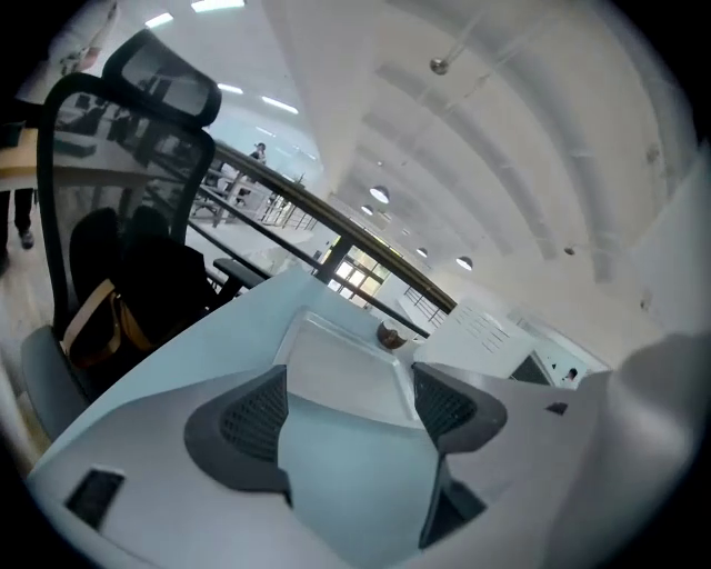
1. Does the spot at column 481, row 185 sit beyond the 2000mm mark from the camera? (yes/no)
Yes.
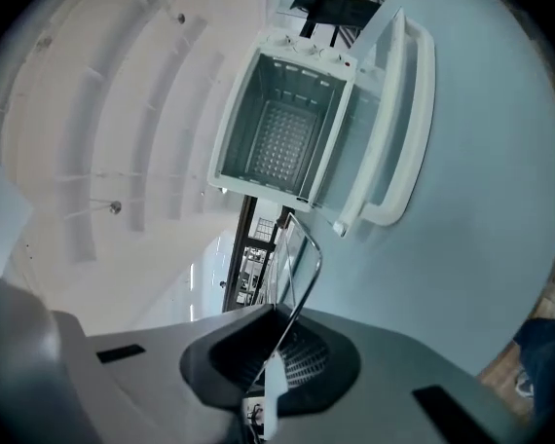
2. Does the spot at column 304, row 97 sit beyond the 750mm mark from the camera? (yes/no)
No.
